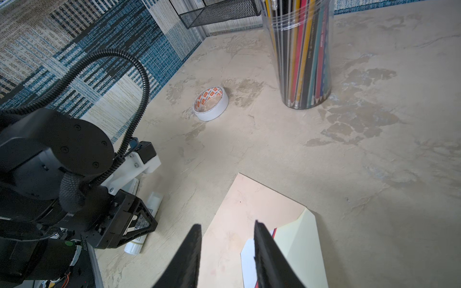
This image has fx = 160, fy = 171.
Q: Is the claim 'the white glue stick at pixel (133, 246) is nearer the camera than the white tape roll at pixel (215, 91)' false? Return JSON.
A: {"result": "no"}
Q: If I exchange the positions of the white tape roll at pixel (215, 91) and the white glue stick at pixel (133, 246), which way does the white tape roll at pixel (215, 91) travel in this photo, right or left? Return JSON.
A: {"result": "left"}
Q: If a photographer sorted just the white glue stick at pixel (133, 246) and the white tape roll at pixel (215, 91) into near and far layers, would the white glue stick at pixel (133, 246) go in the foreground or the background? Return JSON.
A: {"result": "the foreground"}
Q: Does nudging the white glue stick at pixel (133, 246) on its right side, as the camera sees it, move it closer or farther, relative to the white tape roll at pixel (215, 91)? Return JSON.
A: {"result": "farther"}
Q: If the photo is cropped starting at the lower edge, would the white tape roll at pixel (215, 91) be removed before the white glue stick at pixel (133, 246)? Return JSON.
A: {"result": "no"}
